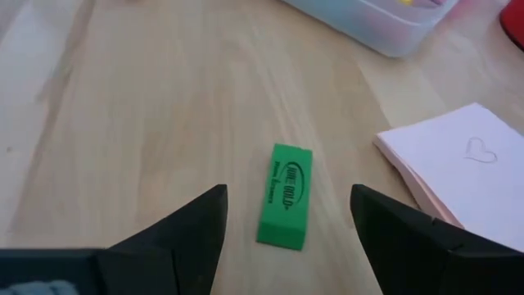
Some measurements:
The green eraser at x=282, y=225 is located 14 mm from the end effector's fingertips.
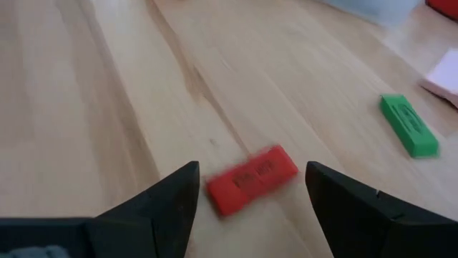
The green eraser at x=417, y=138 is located 122 mm from the end effector's fingertips.
